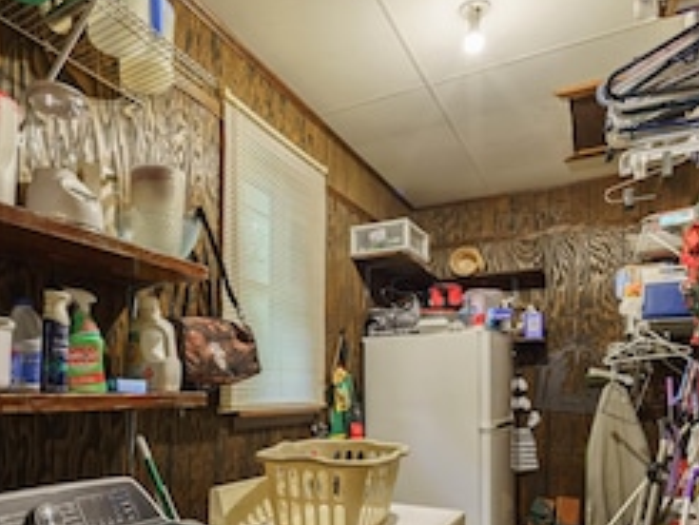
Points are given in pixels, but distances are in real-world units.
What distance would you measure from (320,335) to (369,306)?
0.89 metres

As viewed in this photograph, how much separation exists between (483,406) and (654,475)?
86 cm

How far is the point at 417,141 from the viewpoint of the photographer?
11.1 feet

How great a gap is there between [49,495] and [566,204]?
143 inches

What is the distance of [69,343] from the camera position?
124cm

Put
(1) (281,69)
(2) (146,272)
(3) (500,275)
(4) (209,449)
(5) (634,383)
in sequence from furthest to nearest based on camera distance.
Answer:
(3) (500,275)
(5) (634,383)
(1) (281,69)
(4) (209,449)
(2) (146,272)

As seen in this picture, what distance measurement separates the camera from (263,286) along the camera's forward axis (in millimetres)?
2385

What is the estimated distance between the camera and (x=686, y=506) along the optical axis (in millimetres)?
2173

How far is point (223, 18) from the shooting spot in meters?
2.29

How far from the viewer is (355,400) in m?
3.33

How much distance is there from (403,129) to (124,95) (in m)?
1.73

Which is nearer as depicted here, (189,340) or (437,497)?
(189,340)

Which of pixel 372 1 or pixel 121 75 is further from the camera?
pixel 372 1

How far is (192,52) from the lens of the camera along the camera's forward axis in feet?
7.06

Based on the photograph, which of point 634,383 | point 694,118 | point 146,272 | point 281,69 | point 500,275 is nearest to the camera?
point 694,118

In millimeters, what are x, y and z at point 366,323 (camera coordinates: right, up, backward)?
(81, -437, -3620)

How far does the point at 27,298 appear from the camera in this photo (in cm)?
132

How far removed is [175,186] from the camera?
1.54m

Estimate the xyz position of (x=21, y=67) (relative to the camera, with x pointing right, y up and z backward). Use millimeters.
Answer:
(-785, 428, -1468)

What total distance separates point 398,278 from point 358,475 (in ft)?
8.69

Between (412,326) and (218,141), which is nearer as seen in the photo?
(218,141)

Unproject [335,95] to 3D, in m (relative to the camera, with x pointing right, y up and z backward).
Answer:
(-0.09, 0.67, -2.85)

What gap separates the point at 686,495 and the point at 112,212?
2.28m
